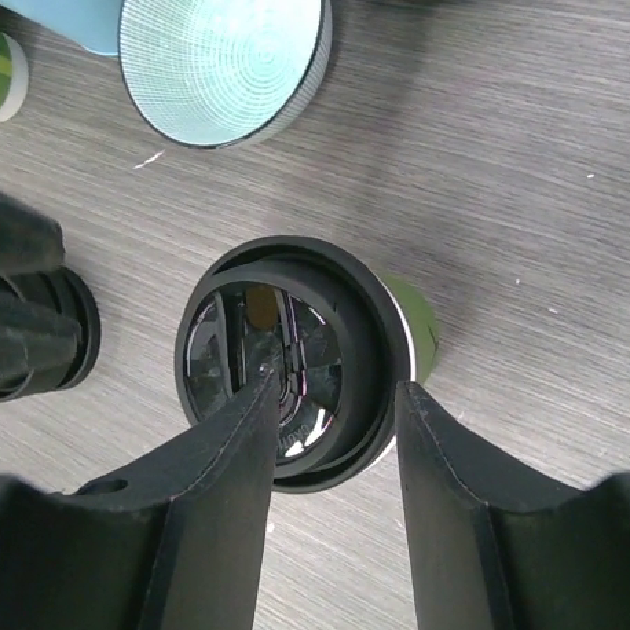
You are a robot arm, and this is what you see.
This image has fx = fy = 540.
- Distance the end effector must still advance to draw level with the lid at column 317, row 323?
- To be level with the lid at column 317, row 323, the gripper must still advance 0.028 metres.
